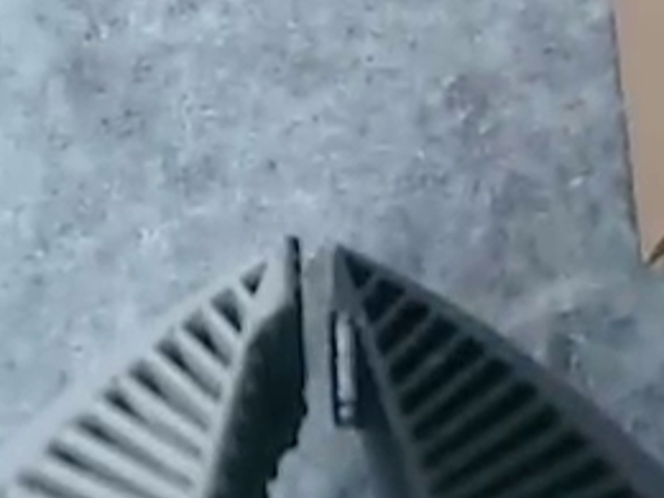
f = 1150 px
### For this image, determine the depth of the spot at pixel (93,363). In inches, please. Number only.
7.2

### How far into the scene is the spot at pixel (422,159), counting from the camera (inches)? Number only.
7.8

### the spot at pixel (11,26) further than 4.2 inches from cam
Yes

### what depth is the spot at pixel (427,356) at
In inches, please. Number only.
4.6

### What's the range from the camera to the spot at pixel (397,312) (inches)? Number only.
4.8

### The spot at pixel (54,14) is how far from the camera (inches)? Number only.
8.2

